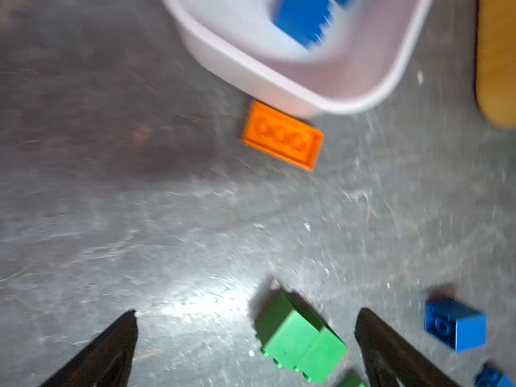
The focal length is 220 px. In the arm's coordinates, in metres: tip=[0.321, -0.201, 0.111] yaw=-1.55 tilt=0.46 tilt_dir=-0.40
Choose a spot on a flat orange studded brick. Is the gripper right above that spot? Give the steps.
Flat orange studded brick: at (282, 136)
Where the gripper would land: (221, 251)
Gap right in the image ~ 0.051 m
Gap up in the image ~ 0.093 m
Image right, in the arm's axes = (cos(yaw), sin(yaw)) = (cos(-1.55), sin(-1.55)) = (0.021, -1.000)
Image up, in the arm's axes = (-sin(yaw), cos(yaw)) = (1.000, 0.021)
Move = gap right * image right + gap up * image up = 0.051 * (0.021, -1.000) + 0.093 * (1.000, 0.021) = (0.094, -0.049) m
Target = tip + move = (0.321, -0.201) + (0.094, -0.049) = (0.415, -0.250) m
Length of the move = sqrt(0.094**2 + (-0.049)**2) = 0.106 m
Lined up (within 0.02 m)? 0.106 >= 0.02, so no
